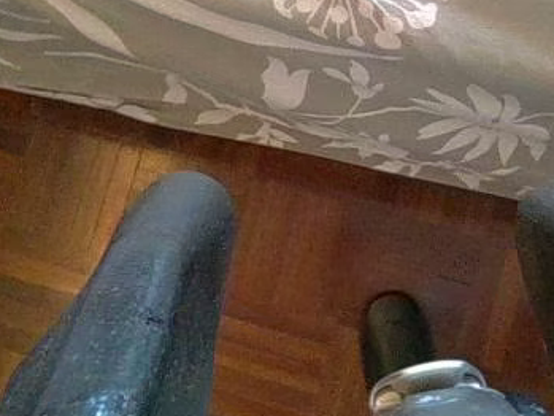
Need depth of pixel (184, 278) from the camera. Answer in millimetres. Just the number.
72
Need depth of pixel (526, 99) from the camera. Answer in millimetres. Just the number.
300
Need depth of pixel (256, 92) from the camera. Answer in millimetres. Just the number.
377
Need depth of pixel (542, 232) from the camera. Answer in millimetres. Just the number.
92
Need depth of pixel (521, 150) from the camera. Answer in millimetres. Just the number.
357
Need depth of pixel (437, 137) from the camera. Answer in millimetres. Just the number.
371
